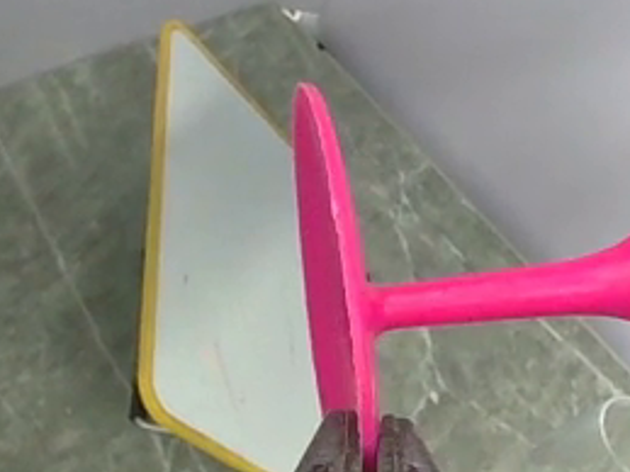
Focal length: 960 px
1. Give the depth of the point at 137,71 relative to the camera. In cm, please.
80.3cm.
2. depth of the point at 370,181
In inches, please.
I'd say 33.2in.
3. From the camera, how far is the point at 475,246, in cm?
Looks like 84.9cm.
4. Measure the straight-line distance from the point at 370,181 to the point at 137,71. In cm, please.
They're about 21.5cm apart.
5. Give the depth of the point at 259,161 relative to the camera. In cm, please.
It's roughly 67.6cm from the lens.
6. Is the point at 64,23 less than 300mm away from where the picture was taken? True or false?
false
